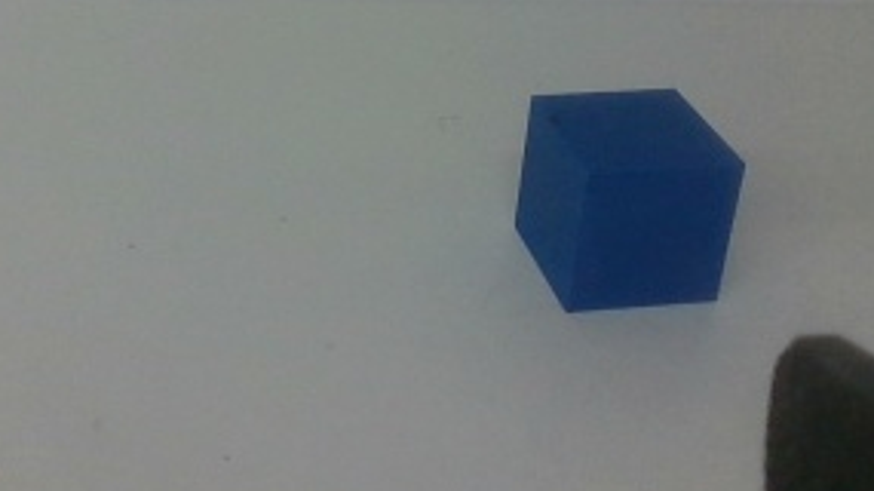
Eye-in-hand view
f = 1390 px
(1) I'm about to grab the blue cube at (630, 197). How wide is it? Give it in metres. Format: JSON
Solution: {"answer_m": 0.072}
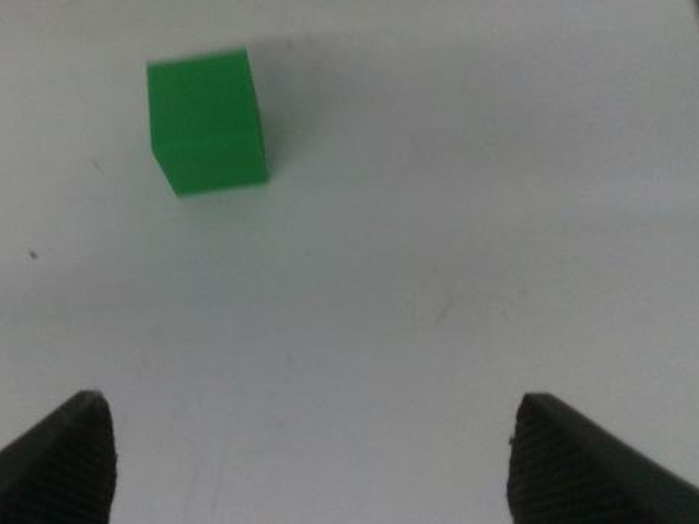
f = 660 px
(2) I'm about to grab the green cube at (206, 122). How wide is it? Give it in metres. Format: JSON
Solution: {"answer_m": 0.053}
